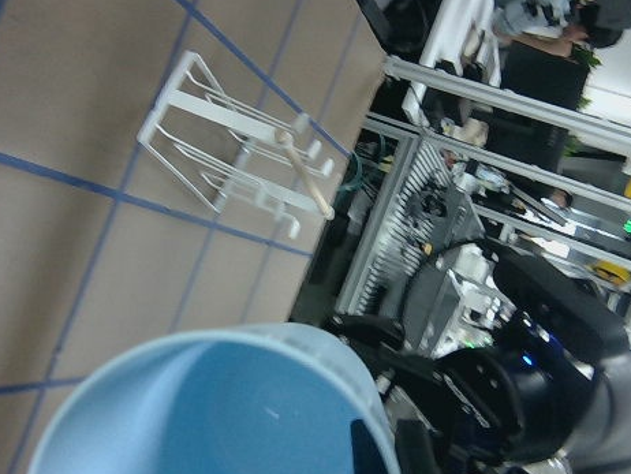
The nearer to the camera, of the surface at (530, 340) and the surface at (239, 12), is the surface at (530, 340).
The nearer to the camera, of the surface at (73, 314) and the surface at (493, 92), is the surface at (73, 314).
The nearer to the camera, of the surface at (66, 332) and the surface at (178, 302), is the surface at (66, 332).
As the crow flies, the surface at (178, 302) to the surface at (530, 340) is 61.5cm.
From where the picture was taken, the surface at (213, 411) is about 20.1cm away.
